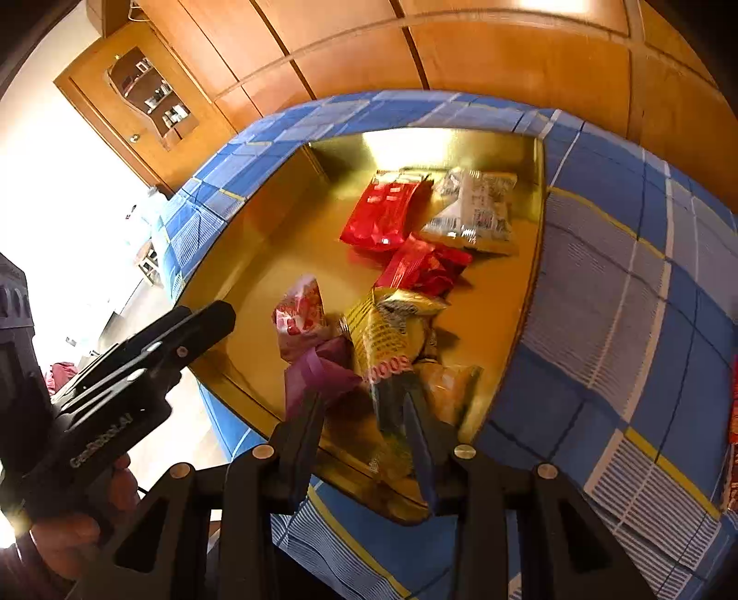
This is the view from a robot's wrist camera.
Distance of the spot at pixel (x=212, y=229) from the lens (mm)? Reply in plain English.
The estimated depth of the spot at pixel (x=212, y=229) from the camera is 395 millimeters.

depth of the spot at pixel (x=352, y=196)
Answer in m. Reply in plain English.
The camera sees the spot at pixel (x=352, y=196) at a depth of 0.283 meters.

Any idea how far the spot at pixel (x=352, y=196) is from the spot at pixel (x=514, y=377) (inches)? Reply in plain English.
The spot at pixel (x=352, y=196) and the spot at pixel (x=514, y=377) sit about 9.4 inches from each other.

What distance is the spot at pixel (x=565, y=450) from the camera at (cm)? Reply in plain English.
Along the camera's viewing axis, the spot at pixel (x=565, y=450) is 11.7 centimeters out.

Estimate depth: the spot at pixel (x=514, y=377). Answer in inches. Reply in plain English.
Seen from the camera, the spot at pixel (x=514, y=377) lies at a depth of 5.8 inches.

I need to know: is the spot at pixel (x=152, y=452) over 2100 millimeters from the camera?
no

